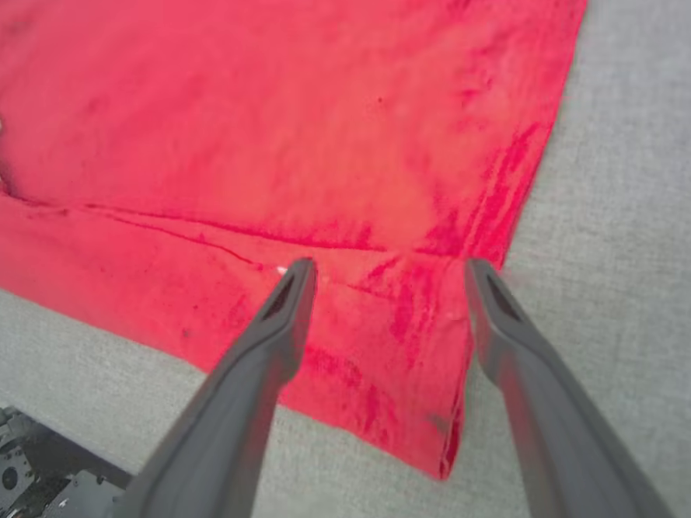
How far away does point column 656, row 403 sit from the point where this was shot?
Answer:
13.0 centimetres.
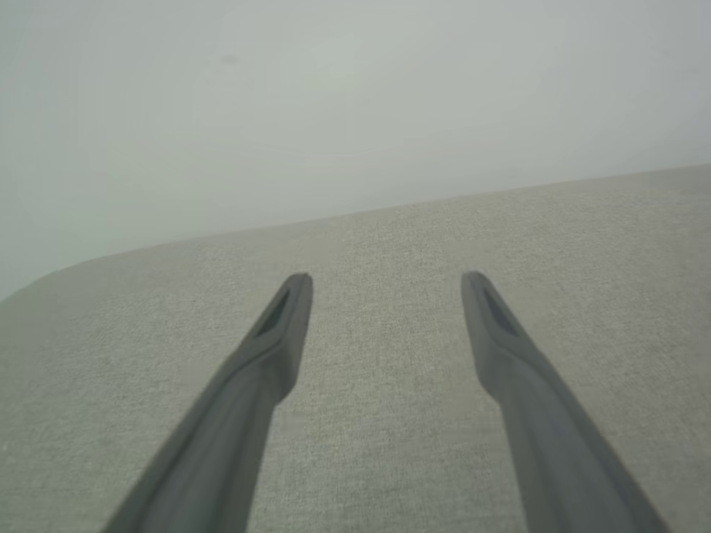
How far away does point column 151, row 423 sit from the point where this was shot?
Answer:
22.7 centimetres.
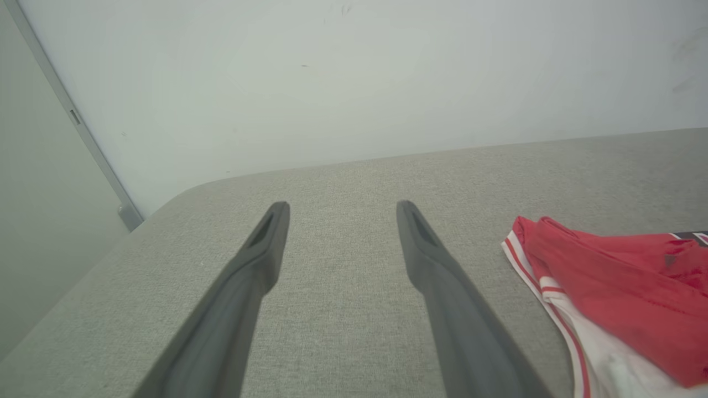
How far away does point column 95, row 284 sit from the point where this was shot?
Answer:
31.7 centimetres.
